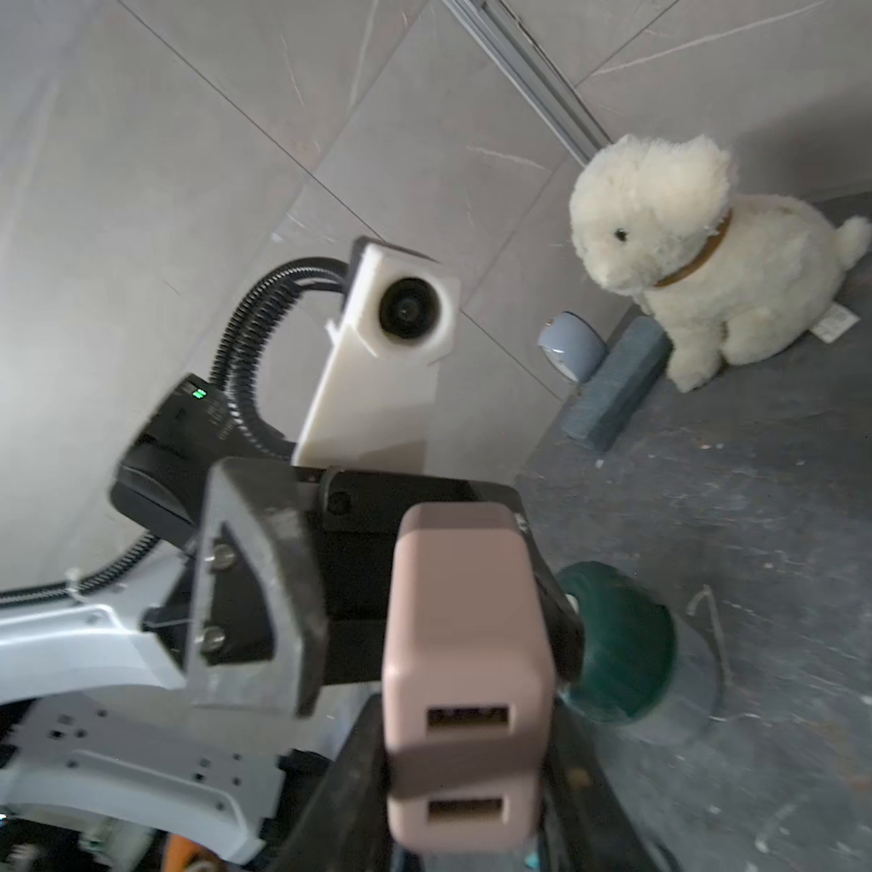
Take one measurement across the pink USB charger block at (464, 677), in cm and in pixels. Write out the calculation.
True size ≈ 2.5 cm
Edge pixels: (381, 677), (558, 677)
Size in the image = 558 - 381 = 177 px
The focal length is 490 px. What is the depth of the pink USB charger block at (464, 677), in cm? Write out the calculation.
Distance = focal length * true size / size in the image = 490 * 2.5 / 177 = 6.9 cm
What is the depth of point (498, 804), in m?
0.077
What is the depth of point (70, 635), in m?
0.254
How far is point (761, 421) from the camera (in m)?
0.412
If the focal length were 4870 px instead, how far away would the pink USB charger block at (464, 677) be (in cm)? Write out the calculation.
Distance = focal length * true size / size in the image = 4870 * 2.5 / 177 = 68.8 cm
